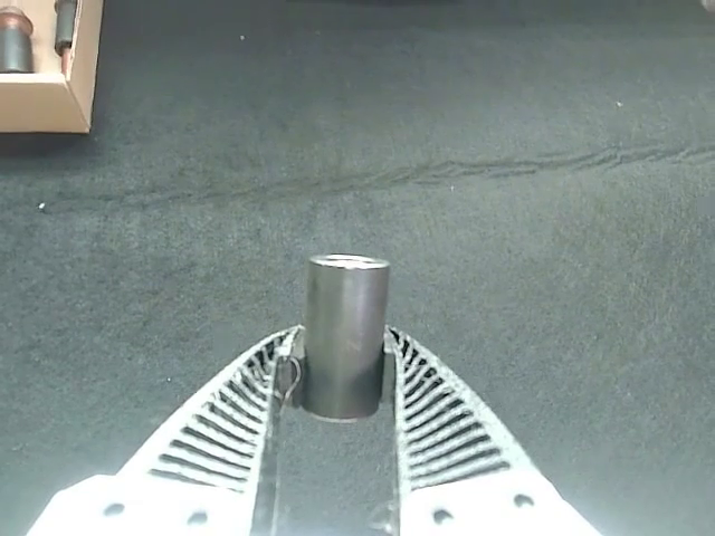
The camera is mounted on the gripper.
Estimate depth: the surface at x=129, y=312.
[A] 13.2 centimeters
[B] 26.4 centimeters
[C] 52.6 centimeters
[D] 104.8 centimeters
B
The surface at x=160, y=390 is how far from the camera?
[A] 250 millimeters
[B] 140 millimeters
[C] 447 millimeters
A
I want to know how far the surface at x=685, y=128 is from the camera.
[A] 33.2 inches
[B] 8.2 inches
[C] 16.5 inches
C
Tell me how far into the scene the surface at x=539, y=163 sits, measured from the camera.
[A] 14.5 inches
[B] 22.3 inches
A
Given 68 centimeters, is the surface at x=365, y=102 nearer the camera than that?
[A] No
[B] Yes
B
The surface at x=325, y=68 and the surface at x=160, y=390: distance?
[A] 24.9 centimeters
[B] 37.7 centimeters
A
